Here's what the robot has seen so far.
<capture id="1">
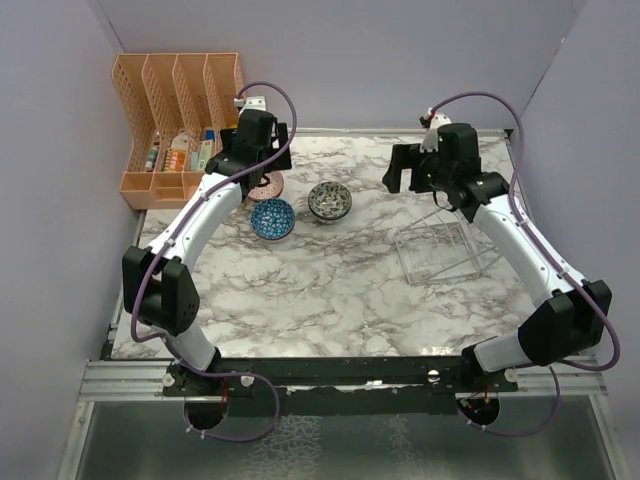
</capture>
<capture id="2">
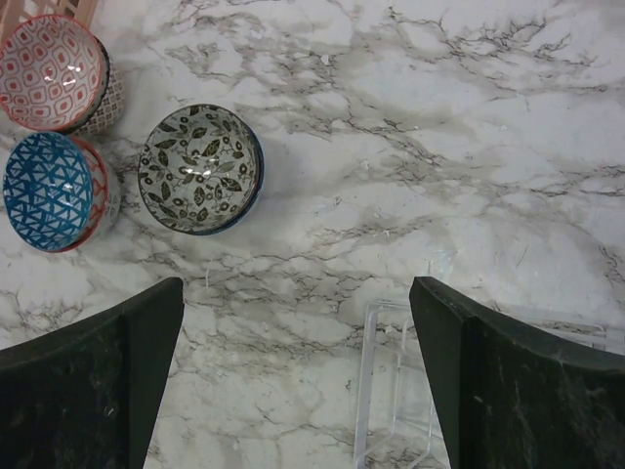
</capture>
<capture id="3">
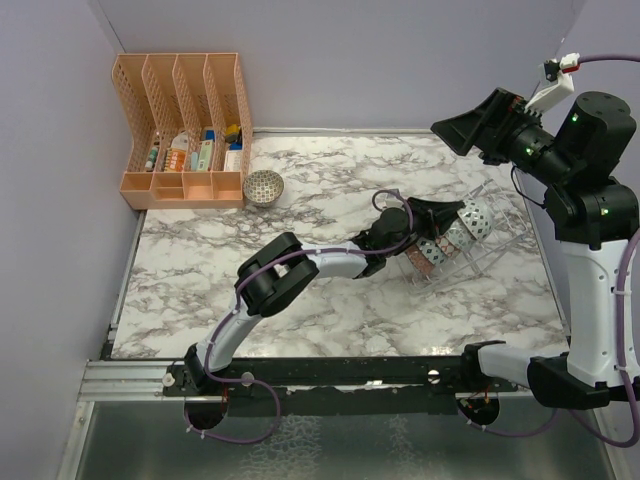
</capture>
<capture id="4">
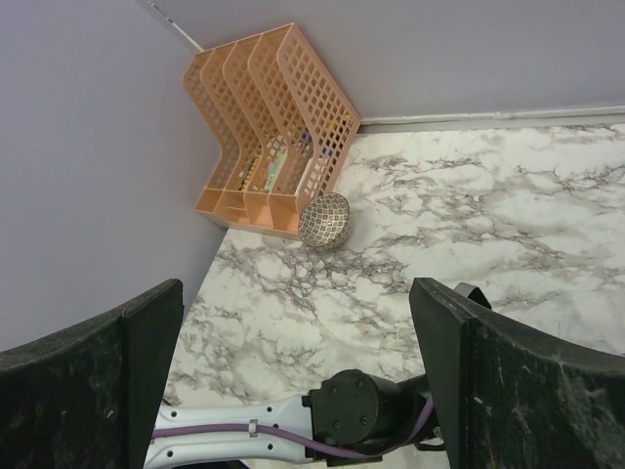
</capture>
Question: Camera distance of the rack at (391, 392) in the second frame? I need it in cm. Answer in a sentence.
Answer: Relative to the camera, the rack at (391, 392) in the second frame sits at a depth of 35.5 centimeters.

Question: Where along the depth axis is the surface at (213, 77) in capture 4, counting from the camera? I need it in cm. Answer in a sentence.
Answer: The estimated depth of the surface at (213, 77) in capture 4 from the camera is 83.7 centimeters.

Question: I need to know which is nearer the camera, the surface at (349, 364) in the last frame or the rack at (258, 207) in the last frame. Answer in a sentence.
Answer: Between the surface at (349, 364) in the last frame and the rack at (258, 207) in the last frame, the lens is nearest to the surface at (349, 364) in the last frame.

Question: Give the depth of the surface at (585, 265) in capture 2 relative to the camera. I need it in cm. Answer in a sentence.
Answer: Measured from the camera, the surface at (585, 265) in capture 2 is 33.1 centimeters away.

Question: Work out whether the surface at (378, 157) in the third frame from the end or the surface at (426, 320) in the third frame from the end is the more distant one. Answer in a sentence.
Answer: Of the surface at (378, 157) in the third frame from the end and the surface at (426, 320) in the third frame from the end, the one sitting further away is the surface at (378, 157) in the third frame from the end.

